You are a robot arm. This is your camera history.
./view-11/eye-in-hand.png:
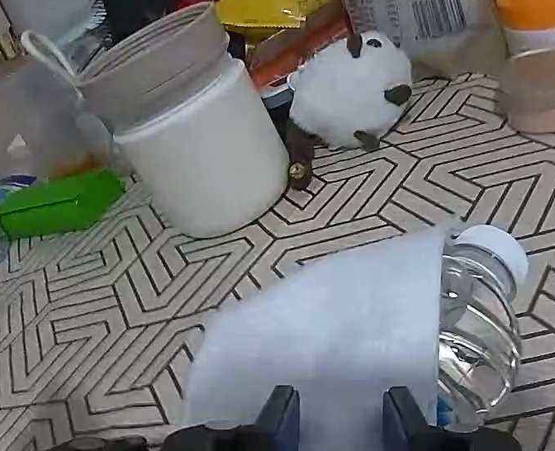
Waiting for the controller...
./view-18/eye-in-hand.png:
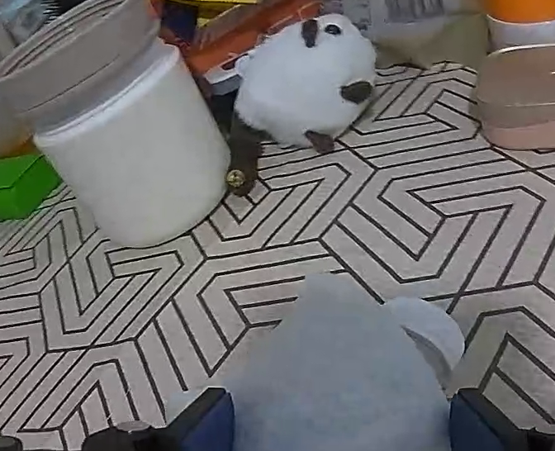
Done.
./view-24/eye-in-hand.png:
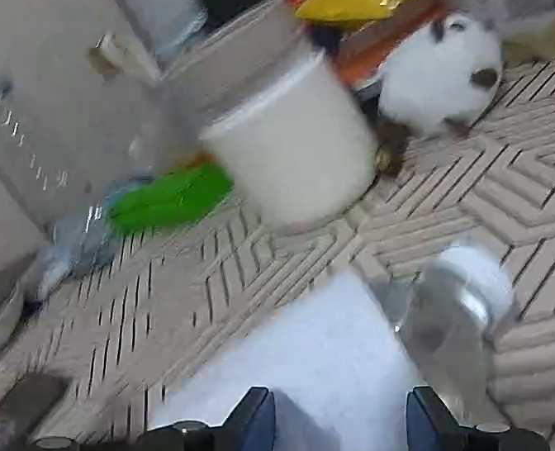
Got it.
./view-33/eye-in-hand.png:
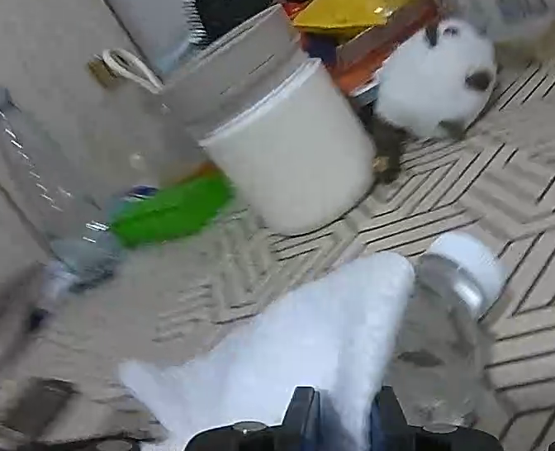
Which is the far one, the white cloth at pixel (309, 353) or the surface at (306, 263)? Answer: Farther: the surface at (306, 263)
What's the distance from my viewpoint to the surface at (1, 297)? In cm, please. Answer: 64.6 cm or so.
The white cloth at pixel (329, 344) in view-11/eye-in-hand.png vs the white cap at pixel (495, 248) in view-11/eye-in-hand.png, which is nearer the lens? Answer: The white cloth.
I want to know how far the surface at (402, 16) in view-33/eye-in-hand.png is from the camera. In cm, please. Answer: It's roughly 47.4 cm from the lens.
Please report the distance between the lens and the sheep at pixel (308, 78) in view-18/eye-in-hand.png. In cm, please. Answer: Maybe 33.6 cm.
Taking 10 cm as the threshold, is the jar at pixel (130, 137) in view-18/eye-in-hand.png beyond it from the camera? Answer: yes
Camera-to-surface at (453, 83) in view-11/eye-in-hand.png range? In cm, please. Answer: Roughly 44.9 cm from the viewpoint.
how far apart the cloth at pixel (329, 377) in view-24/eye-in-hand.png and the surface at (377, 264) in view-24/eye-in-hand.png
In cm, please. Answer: Roughly 18.0 cm.
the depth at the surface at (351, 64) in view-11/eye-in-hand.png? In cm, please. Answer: About 38.8 cm from the camera.
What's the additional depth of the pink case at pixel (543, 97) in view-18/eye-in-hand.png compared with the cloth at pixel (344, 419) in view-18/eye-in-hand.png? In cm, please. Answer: Around 14.7 cm, I think.
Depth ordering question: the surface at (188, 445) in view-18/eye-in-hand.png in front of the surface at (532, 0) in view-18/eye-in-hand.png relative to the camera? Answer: yes
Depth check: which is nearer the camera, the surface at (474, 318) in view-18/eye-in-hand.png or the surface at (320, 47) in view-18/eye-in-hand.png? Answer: The surface at (474, 318) in view-18/eye-in-hand.png is closest.
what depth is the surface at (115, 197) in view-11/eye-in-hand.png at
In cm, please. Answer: 52.7 cm.
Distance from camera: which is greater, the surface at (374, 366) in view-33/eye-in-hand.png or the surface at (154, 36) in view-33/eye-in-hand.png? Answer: It would be the surface at (154, 36) in view-33/eye-in-hand.png.
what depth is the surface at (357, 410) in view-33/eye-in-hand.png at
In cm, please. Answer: Its depth is about 13.5 cm.
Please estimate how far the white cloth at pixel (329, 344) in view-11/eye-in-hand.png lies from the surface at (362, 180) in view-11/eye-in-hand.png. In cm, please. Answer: 24.3 cm
